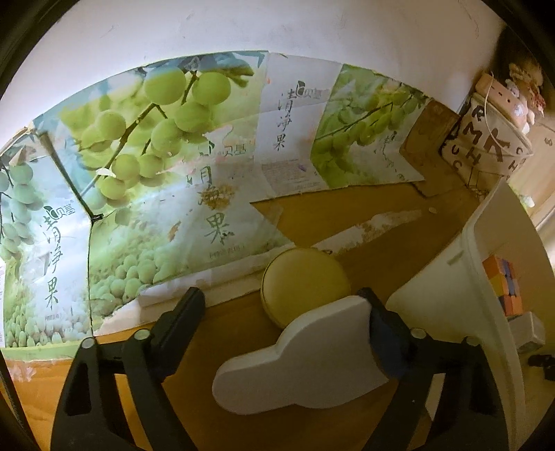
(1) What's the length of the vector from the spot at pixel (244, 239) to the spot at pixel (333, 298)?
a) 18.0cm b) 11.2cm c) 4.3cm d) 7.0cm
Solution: d)
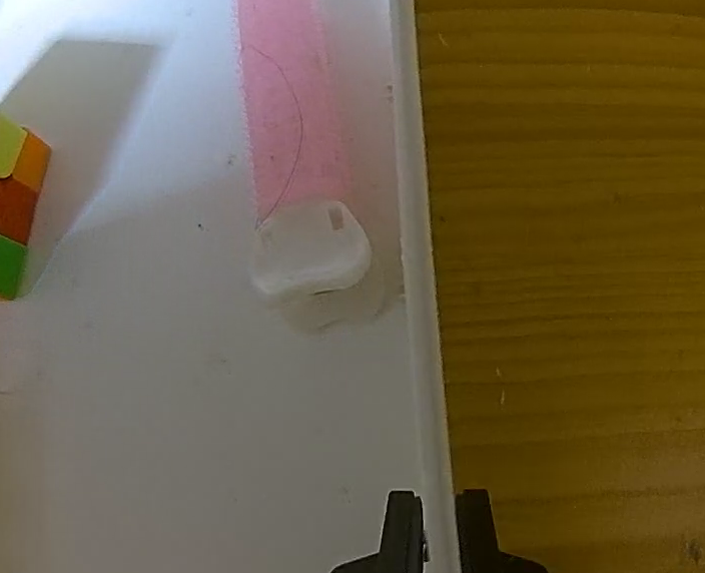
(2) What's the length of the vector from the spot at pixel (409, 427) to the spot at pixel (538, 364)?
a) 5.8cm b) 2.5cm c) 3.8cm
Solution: c)
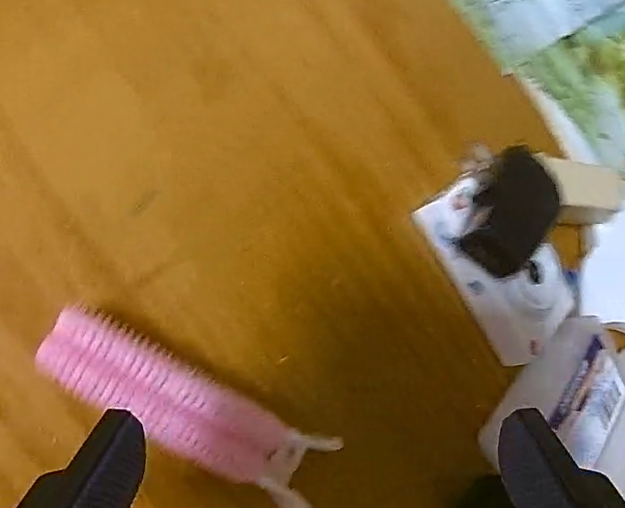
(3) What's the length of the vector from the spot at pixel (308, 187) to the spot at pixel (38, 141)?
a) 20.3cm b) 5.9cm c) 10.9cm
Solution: c)
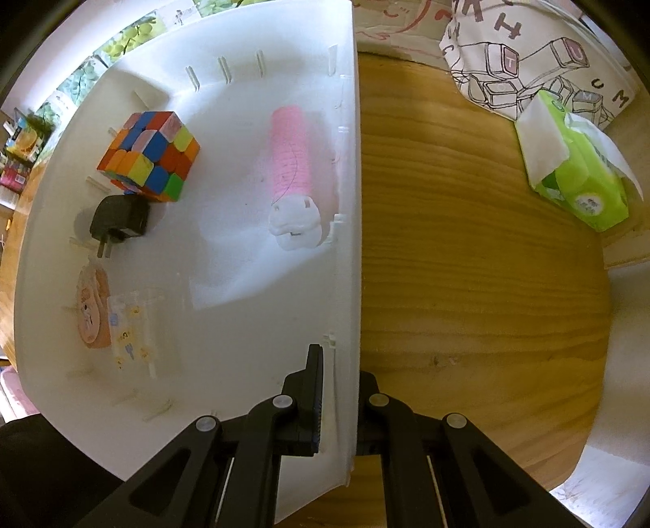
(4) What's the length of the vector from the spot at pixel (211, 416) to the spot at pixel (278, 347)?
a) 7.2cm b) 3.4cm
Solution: a)
